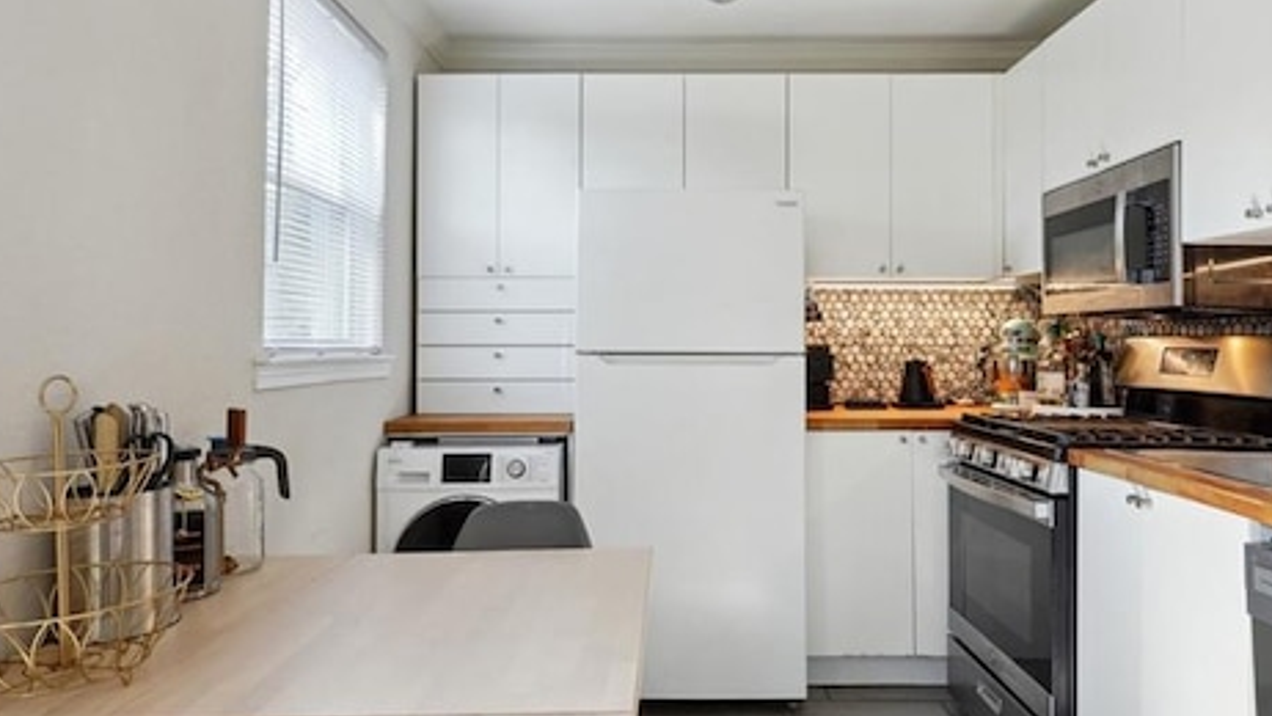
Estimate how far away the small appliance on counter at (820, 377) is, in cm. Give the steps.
Edges: (820, 344), (820, 410)
Physical span ~ 27.3 cm
Span in the image = 410 - 344 = 66 px
Focal length ~ 910 px
Depth = focal length * physical span / span in the image = 910 * 27.3 / 66 = 376.4 cm
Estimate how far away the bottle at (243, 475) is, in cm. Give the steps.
Edges: (229, 408), (261, 565)
Physical span ~ 35.5 cm
Span in the image = sqrt((261 - 229)**2 + (565 - 408)**2) = 160 px
Depth = focal length * physical span / span in the image = 910 * 35.5 / 160 = 201.9 cm
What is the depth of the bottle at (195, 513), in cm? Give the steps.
Edges: (198, 446), (200, 598)
Physical span ~ 27.2 cm
Span in the image = sqrt((200 - 198)**2 + (598 - 446)**2) = 152 px
Depth = focal length * physical span / span in the image = 910 * 27.2 / 152 = 162.8 cm
